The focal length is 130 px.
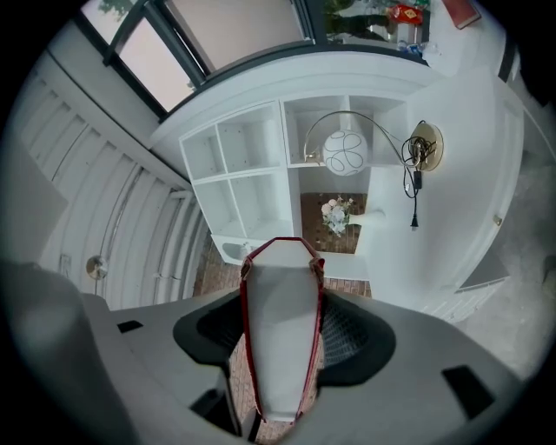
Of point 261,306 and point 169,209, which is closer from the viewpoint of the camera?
point 261,306

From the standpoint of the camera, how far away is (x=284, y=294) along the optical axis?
0.092 metres

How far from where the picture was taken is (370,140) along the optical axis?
0.605 m

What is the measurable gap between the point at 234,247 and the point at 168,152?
1.287 m

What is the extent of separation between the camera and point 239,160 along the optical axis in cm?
75.9

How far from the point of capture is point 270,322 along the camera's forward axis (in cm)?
8.9

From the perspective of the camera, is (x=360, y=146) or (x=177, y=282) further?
(x=177, y=282)

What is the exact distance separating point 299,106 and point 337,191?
39.22 inches

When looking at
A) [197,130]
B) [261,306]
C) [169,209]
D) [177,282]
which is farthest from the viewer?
[169,209]

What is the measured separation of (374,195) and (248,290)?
2.930 feet

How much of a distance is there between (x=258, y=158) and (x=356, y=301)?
941mm

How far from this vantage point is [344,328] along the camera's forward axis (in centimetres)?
6.7

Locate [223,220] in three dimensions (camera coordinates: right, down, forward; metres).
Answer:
(-0.485, -0.023, 1.083)

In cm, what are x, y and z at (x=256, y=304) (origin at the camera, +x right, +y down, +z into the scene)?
(-1.8, 6.3, 9.2)

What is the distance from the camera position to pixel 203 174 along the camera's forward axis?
2.780 feet

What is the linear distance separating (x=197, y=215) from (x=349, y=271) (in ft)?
5.665

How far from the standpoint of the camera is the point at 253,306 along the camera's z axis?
0.092 meters

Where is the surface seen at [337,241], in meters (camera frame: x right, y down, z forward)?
(0.525, 0.167, 1.146)

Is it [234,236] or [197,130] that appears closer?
[197,130]

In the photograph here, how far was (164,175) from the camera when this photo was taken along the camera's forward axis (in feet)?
4.200

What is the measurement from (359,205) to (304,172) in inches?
25.89

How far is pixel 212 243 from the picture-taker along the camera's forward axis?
1614 mm

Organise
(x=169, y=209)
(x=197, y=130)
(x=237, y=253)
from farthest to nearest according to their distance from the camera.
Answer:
(x=169, y=209)
(x=237, y=253)
(x=197, y=130)
